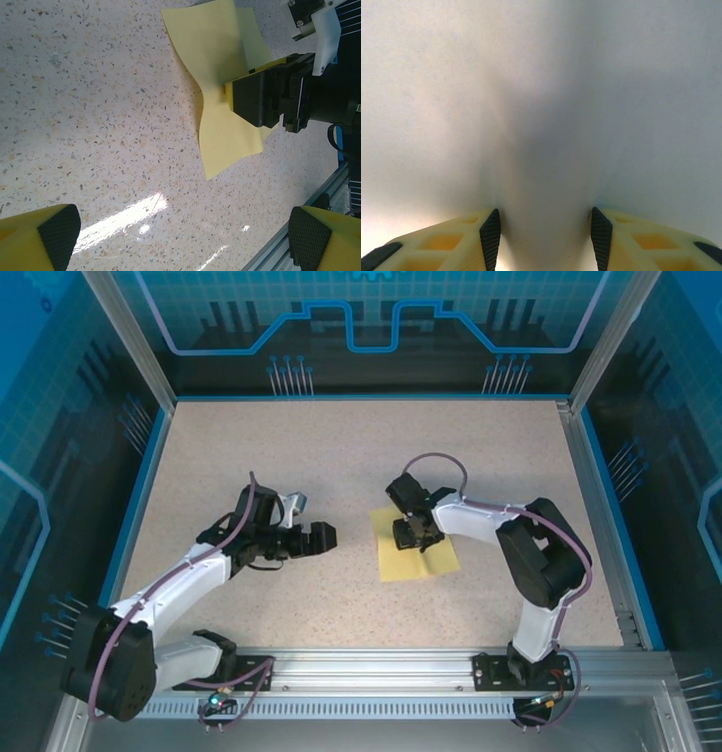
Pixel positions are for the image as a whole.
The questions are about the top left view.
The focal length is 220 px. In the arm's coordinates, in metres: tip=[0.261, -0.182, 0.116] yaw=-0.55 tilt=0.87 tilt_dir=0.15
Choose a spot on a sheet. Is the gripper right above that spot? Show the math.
Sheet: at (225, 147)
Spot straight below the gripper: (93, 181)
Error right in the image ≈ 0.166 m
Error up in the image ≈ 0.026 m
Image right, in the arm's axes = (cos(yaw), sin(yaw)) = (cos(-0.55), sin(-0.55)) = (0.853, -0.523)
Image up, in the arm's axes = (-sin(yaw), cos(yaw)) = (0.523, 0.853)
Move = error right × image right + error up × image up = 0.166 × (0.853, -0.523) + 0.026 × (0.523, 0.853) = (0.155, -0.065) m
Target = tip + move = (0.261, -0.182) + (0.155, -0.065) = (0.416, -0.247) m
Distance to move = √(0.155² + (-0.065)²) = 0.168 m
Lined up (within 0.02 m)? 0.168 ≥ 0.02, so no
